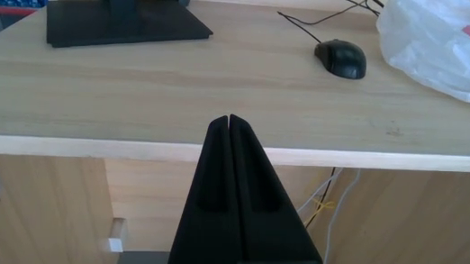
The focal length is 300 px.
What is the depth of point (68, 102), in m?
0.273
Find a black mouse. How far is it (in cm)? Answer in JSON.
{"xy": [340, 55], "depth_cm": 36.8}
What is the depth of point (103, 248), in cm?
89.9
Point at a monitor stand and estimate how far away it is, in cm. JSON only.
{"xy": [124, 19], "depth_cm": 43.8}
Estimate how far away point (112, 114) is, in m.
0.261
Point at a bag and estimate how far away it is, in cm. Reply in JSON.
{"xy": [437, 23], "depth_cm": 35.1}
